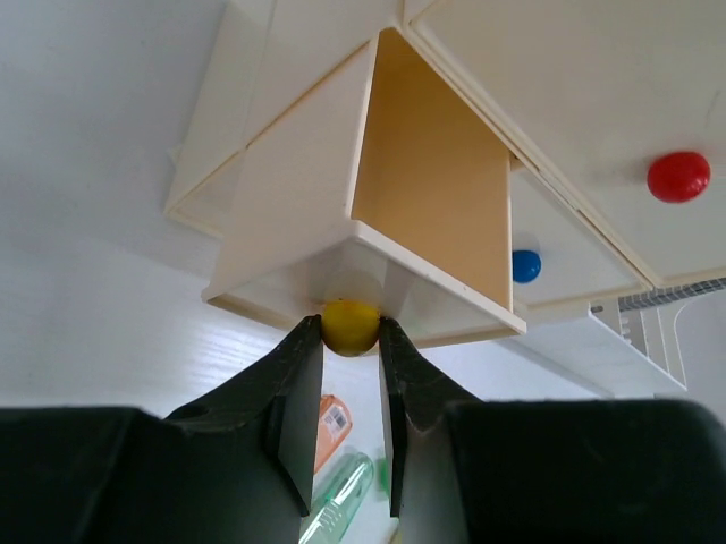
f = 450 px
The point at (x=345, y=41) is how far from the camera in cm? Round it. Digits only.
13
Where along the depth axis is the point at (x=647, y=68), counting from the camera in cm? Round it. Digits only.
13
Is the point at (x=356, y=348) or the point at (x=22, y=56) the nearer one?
point at (x=356, y=348)
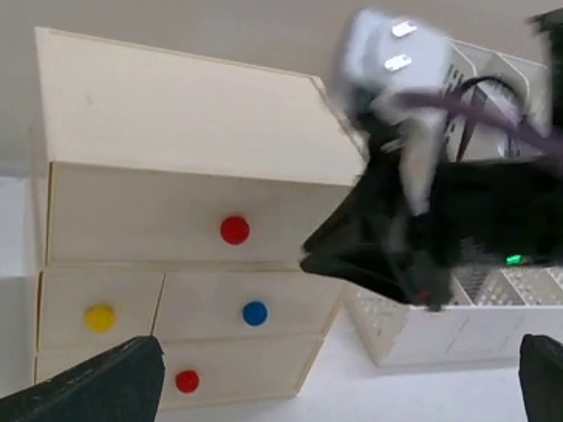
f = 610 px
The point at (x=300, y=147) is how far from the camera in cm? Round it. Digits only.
44
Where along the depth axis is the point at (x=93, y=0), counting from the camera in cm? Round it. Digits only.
66
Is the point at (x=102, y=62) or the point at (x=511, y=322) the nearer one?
point at (x=102, y=62)
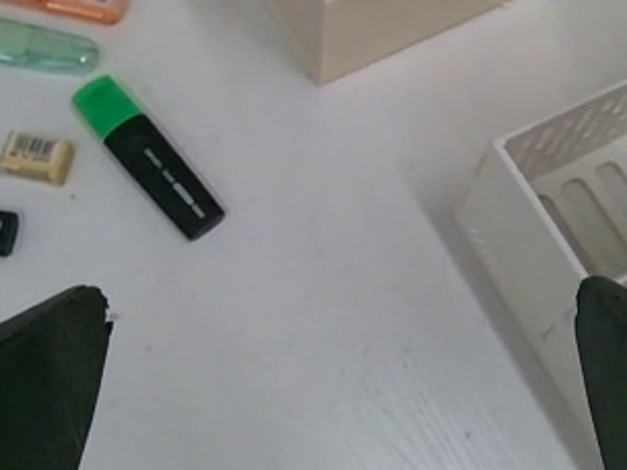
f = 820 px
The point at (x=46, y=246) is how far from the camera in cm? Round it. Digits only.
43
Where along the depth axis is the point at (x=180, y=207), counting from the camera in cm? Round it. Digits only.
43
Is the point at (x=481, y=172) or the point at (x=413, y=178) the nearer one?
point at (x=481, y=172)
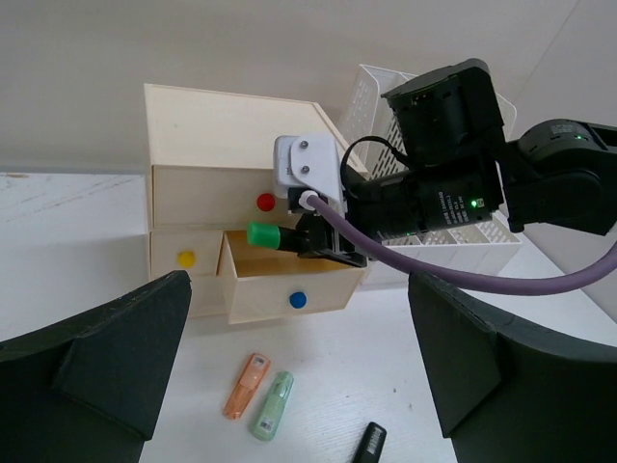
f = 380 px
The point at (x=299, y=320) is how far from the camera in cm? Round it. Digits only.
55
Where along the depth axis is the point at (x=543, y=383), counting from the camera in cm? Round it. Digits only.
6
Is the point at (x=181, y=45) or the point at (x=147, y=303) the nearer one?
point at (x=147, y=303)
